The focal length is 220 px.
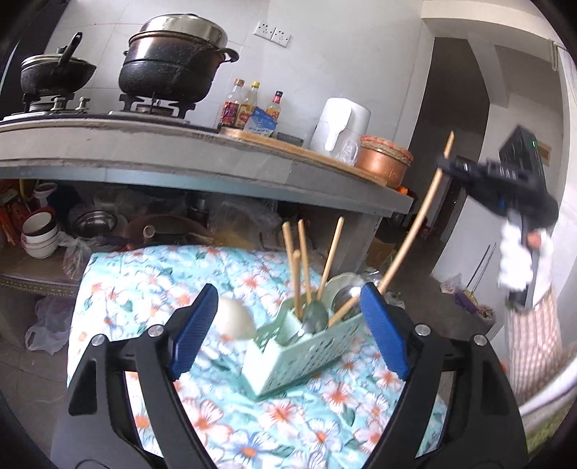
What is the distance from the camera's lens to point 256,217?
0.64m

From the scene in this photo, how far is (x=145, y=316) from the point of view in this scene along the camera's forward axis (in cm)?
28.1

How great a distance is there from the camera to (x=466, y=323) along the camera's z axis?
1515 millimetres

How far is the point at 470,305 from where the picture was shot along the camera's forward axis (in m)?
1.75

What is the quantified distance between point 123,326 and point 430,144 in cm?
569.4

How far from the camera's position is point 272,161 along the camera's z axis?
0.44 metres

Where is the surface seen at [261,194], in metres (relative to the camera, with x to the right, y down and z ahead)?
(-0.066, -0.081, 0.516)

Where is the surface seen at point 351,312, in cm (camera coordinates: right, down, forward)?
(8.6, 11.8, 29.0)

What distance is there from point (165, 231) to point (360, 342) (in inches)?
23.53

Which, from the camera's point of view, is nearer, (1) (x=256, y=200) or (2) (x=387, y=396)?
(2) (x=387, y=396)

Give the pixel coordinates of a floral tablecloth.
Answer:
[224,415]

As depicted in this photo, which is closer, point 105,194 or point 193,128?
point 193,128

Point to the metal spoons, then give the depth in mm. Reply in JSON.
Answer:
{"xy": [317, 318], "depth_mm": 237}

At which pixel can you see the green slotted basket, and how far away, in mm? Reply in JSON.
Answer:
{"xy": [289, 364], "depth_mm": 226}

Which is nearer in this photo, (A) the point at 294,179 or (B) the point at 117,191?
(A) the point at 294,179

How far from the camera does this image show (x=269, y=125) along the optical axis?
0.86 meters

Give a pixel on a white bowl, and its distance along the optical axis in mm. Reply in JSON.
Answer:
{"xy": [234, 318], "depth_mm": 214}

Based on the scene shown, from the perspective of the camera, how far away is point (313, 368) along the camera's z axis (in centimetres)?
29.4

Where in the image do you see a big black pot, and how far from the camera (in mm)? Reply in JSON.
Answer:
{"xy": [173, 69], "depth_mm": 348}

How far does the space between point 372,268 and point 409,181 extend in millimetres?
4646

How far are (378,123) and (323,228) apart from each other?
920 mm

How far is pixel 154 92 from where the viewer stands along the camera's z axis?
0.36m

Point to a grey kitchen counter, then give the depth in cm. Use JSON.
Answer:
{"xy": [202, 155], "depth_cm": 36.2}
